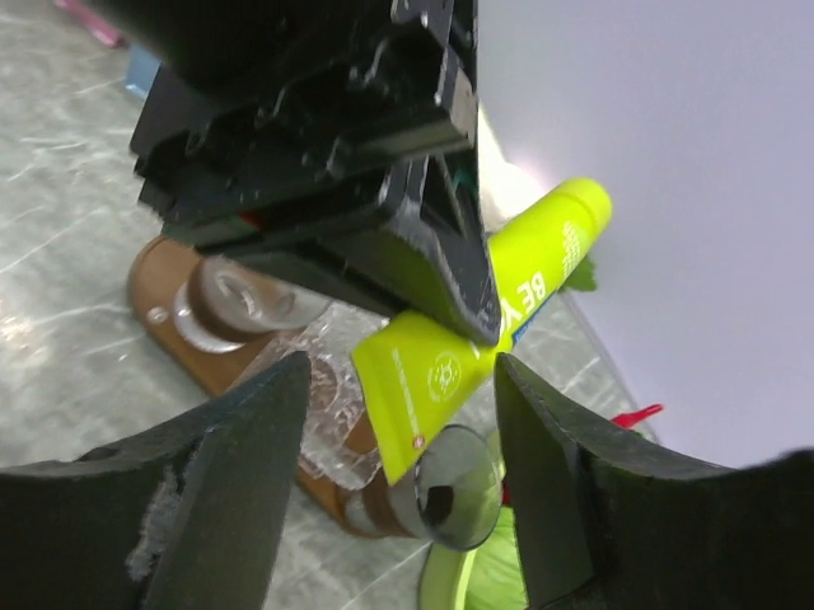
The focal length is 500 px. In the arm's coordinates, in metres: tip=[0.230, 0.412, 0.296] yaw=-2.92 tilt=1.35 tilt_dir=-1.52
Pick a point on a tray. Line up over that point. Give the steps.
Tray: at (159, 296)
Spot straight below the gripper: (398, 364)
Offset right in the image ≈ -0.033 m
Offset up in the image ≈ 0.103 m
Image right, in the arm's axes = (cos(yaw), sin(yaw)) = (cos(-2.92), sin(-2.92)) = (-0.976, -0.220)
Image up, in the arm's axes = (-sin(yaw), cos(yaw)) = (0.220, -0.976)
Move = offset right × image right + offset up × image up = -0.033 × (-0.976, -0.220) + 0.103 × (0.220, -0.976) = (0.055, -0.093) m
Target = tip + move = (0.230, 0.412) + (0.055, -0.093) = (0.285, 0.319) m
Length of the move = √(0.055² + (-0.093)²) = 0.108 m
Lined up before the move (within 0.02 m)? 0.108 ≥ 0.02, so no
